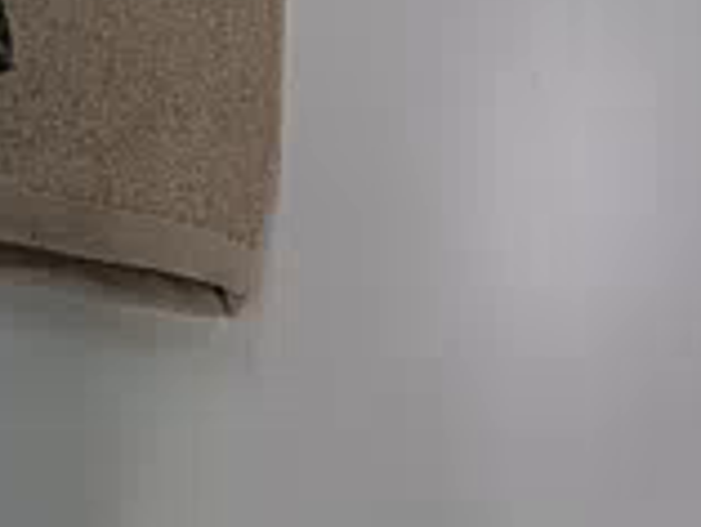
[INFO] viewer distance to the towel at (113, 29): 0.311 metres
[INFO] viewer distance to the point at (95, 422): 0.266 metres
[INFO] viewer distance to the point at (122, 238): 0.277 metres
